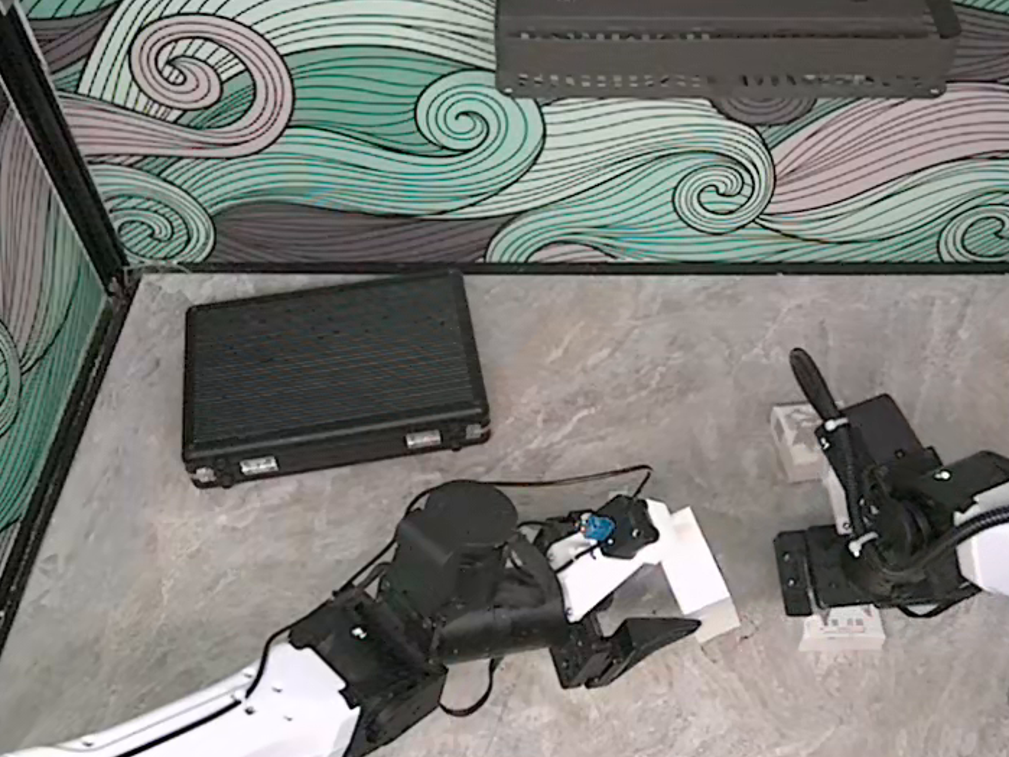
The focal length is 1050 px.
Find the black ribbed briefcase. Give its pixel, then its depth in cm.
(305, 379), 104.8 cm
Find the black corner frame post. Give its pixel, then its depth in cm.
(25, 64), 104.3 cm
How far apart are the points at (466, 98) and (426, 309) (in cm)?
22.7
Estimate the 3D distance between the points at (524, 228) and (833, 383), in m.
0.40
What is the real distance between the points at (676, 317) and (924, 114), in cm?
34.4
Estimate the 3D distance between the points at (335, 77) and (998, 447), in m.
0.79
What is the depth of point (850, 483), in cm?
73.0
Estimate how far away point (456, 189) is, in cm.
118.8
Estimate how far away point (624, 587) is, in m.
0.67
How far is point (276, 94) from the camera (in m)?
1.11
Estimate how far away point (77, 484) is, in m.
1.05
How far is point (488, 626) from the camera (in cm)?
66.5
